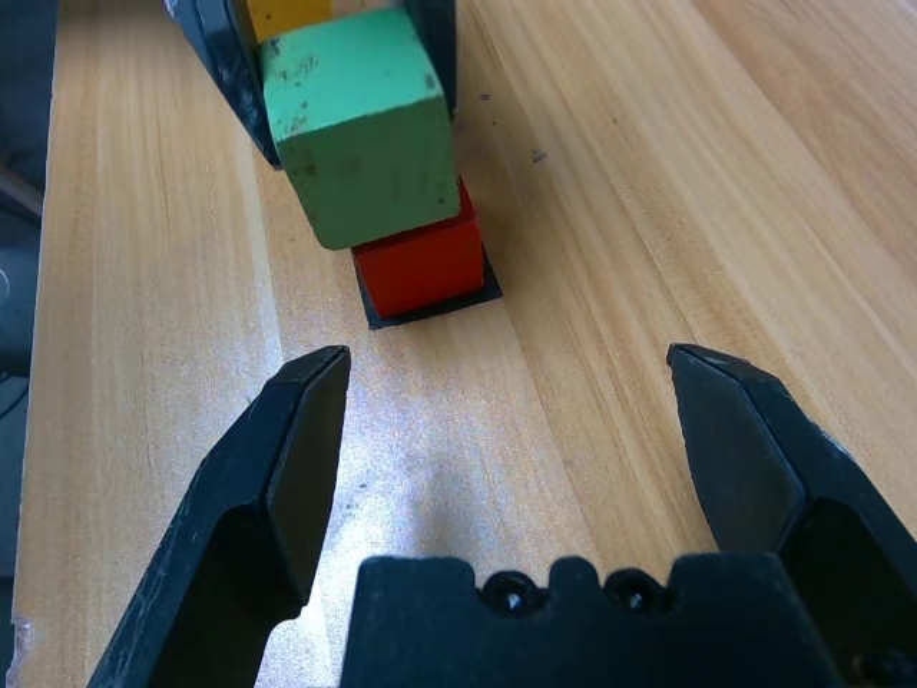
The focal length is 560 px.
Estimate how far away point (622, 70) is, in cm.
25.4
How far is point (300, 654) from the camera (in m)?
0.154
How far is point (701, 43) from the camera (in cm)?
25.9
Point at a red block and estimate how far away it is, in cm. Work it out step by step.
Location: (423, 267)
Edges: (362, 277), (481, 231)
Span in the image = sqrt((481 - 362)^2 + (277 - 231)^2) = 128 px
Physical span ≈ 4.0 cm
Distance from the camera = focal length * physical span / span in the image = 560 * 4.0 / 128 = 17.5 cm
